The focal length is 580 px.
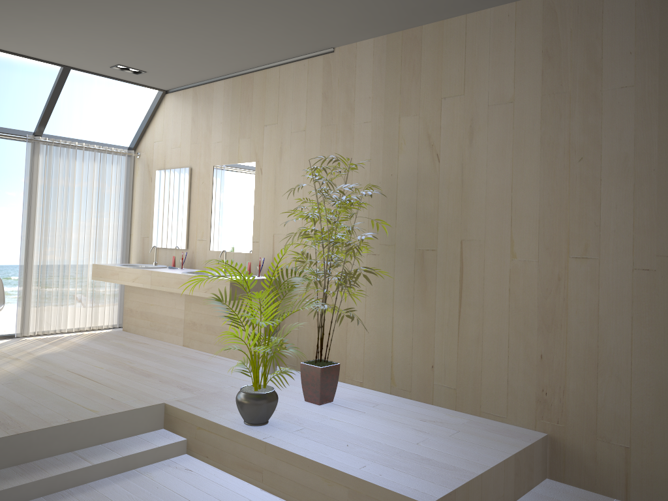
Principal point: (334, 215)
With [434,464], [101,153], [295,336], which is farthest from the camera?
[101,153]

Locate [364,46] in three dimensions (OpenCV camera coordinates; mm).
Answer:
(245, -1366, 4661)

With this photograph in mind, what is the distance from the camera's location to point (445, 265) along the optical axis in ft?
13.3

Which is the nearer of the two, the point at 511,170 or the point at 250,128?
the point at 511,170

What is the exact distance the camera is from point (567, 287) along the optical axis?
3.50m

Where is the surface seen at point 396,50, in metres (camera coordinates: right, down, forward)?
(0.48, -1.27, 4.44)

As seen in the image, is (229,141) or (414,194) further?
(229,141)

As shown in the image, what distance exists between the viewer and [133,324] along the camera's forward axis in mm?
6499

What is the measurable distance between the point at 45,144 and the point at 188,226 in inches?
67.7

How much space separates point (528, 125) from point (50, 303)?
5097 mm

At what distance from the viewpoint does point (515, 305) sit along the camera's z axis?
12.2 feet

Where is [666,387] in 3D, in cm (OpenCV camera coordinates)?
(180, 93, 313)

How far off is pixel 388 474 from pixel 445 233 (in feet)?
5.82

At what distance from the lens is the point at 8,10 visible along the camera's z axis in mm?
4310

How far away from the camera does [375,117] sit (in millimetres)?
4548

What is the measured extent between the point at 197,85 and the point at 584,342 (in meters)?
4.55

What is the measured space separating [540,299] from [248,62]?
337cm

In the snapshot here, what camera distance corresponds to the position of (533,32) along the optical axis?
373 cm

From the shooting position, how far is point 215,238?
19.1 feet

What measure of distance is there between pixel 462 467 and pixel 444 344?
1157mm

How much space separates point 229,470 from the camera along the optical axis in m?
3.40

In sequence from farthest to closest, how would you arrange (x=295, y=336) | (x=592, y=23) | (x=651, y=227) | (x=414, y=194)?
(x=295, y=336) > (x=414, y=194) > (x=592, y=23) > (x=651, y=227)

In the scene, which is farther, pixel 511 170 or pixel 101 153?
pixel 101 153
